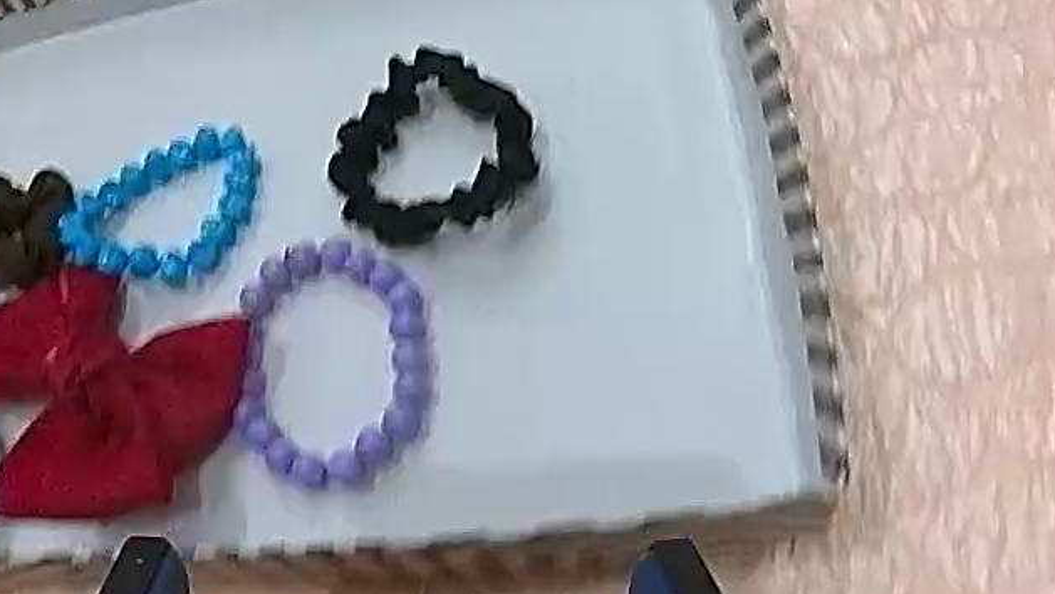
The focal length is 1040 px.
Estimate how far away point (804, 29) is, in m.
0.297
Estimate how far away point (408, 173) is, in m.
0.304
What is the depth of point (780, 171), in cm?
24.4
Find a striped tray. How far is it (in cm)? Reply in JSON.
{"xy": [638, 364], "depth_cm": 25.4}
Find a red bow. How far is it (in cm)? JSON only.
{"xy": [126, 425], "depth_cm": 25.7}
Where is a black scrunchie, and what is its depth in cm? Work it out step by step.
Position in the image: (368, 136)
Edges: (372, 238), (494, 81)
Size in pixels = sqrt((494 - 372)^2 + (238 - 81)^2) = 199 px
Physical size ≈ 5.8 cm
Distance from the camera = focal length * physical size / size in pixels = 1040 * 5.8 / 199 = 30.3 cm
